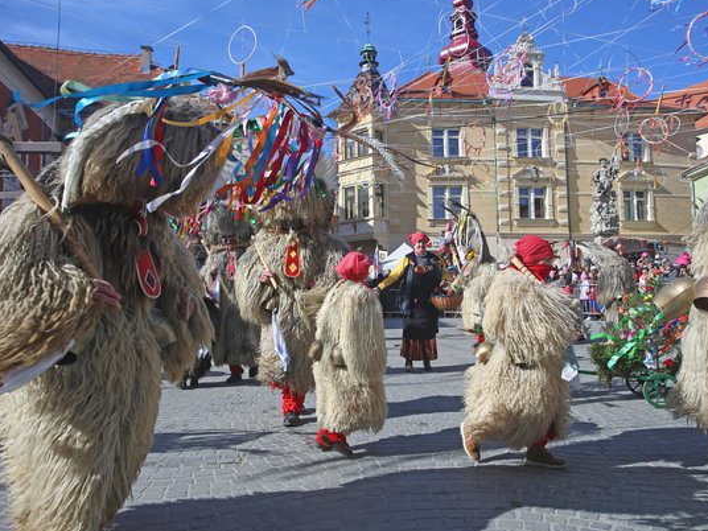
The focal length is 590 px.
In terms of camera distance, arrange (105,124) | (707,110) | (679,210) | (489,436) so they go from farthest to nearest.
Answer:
1. (679,210)
2. (707,110)
3. (489,436)
4. (105,124)

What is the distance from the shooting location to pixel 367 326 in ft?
14.2

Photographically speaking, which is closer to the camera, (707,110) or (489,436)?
(489,436)

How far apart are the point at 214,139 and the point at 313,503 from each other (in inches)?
85.0

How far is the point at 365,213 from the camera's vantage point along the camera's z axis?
30.2 metres

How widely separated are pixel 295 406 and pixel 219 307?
304 centimetres

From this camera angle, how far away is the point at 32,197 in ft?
8.69

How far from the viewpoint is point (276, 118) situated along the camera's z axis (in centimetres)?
315

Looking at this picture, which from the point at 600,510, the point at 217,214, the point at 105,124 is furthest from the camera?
the point at 217,214

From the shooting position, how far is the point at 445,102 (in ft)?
49.6

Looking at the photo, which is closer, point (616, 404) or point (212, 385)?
point (616, 404)

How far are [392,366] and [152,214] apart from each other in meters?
7.37

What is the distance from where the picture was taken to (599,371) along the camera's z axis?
265 inches

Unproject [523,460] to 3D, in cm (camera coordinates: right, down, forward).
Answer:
(126, 145, 432)

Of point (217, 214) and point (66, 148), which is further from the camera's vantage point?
point (217, 214)

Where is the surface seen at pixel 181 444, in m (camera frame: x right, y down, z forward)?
(-1.44, 1.50, 4.94)

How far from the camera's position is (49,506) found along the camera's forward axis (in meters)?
2.53

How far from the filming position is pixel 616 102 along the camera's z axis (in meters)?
9.93

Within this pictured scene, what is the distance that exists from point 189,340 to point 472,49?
343 inches

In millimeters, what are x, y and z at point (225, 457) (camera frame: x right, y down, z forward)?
(-986, 1473, 4510)

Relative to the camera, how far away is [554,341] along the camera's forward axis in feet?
12.5

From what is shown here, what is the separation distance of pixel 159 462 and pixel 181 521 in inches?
49.7

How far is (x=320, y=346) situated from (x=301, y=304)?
86 cm
